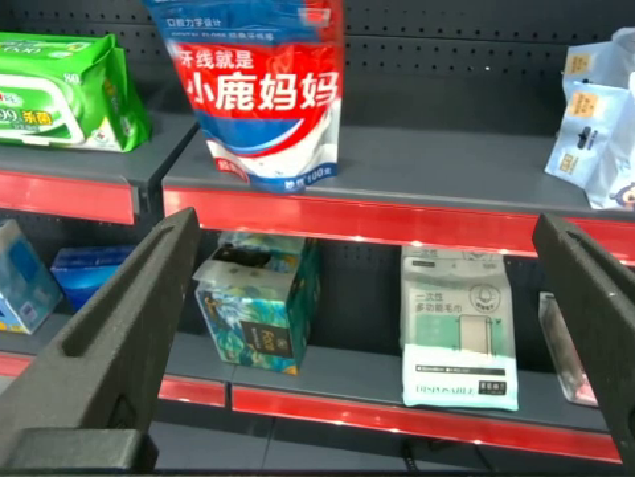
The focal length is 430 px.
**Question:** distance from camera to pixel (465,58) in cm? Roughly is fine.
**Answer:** About 60 centimeters

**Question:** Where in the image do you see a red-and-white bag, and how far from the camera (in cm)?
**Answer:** (261,92), 38 centimeters

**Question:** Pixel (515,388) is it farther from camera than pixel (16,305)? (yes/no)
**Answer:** No

